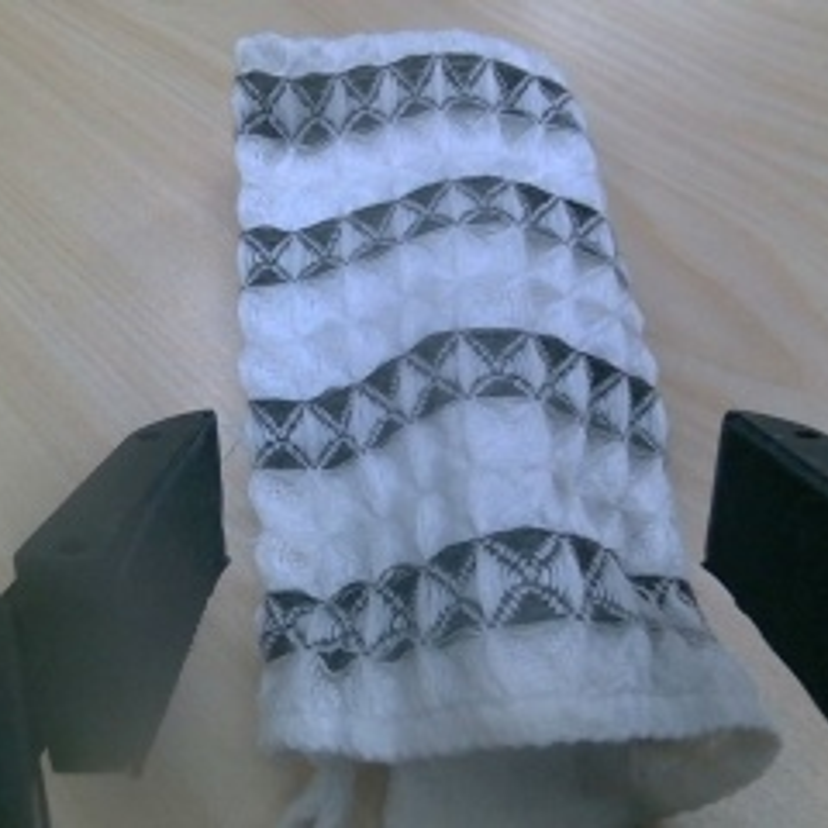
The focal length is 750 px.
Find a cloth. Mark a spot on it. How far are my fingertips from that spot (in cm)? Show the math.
Where the fingertips would meet: pixel (458, 457), depth ≈ 11.2 cm
Cloth: pixel (495, 657), depth ≈ 8.7 cm
Forward = object depth - fingertip depth = 8.7 - 11.2 = -2.5 cm
Right of the fingertips ≈ 0.2 cm
Down from the fingertips ≈ 2.2 cm
Total distance = √(forward² + right² + down²) = √((-2.5)² + 0.2² + 2.2²) = 3.3 cm
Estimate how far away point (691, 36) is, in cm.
20.3
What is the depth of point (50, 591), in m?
0.06
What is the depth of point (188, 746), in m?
0.12
